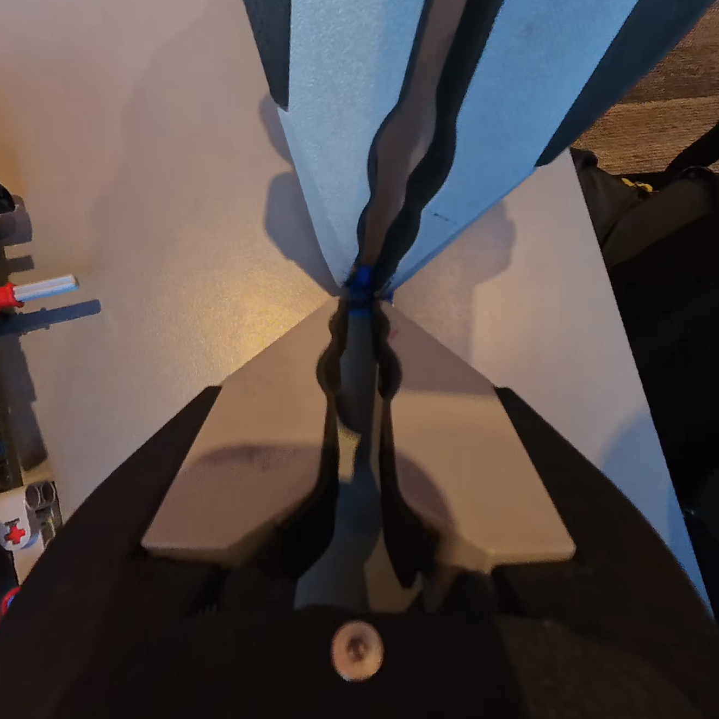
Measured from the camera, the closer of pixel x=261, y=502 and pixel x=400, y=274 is pixel x=261, y=502.
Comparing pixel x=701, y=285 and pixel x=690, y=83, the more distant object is pixel x=690, y=83.
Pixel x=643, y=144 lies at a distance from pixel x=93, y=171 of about 1.265 metres.
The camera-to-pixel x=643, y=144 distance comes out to 1.037 metres.
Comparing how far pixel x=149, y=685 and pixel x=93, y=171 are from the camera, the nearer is pixel x=149, y=685.
